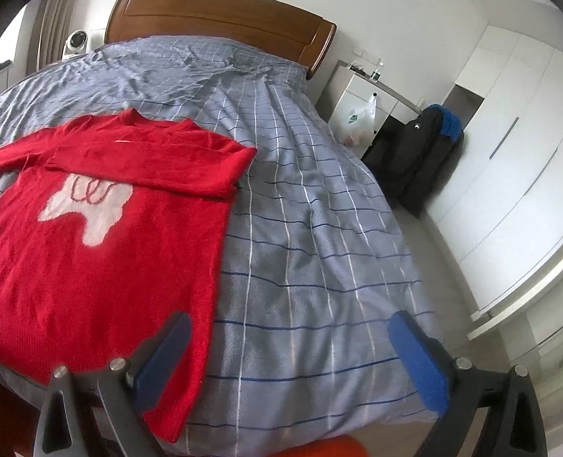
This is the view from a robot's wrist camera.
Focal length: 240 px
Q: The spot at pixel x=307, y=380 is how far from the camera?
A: 193 millimetres
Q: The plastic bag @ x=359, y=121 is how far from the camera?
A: 1513 millimetres
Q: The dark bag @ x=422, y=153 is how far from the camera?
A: 1526 millimetres
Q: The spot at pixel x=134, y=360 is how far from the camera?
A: 63 millimetres
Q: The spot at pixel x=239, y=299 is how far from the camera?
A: 223 millimetres
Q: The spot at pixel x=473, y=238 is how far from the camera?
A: 1358 millimetres
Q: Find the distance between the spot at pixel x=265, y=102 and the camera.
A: 700 millimetres
